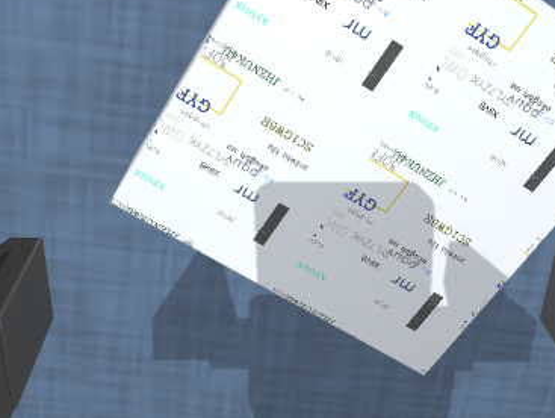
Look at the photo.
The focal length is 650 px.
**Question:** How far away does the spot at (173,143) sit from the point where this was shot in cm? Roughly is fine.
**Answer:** 21

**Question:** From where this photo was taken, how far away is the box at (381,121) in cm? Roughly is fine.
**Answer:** 21

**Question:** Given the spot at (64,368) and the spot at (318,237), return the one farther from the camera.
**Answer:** spot at (64,368)

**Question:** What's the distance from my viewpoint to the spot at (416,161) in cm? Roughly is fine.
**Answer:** 22

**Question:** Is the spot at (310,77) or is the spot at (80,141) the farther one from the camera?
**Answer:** spot at (80,141)

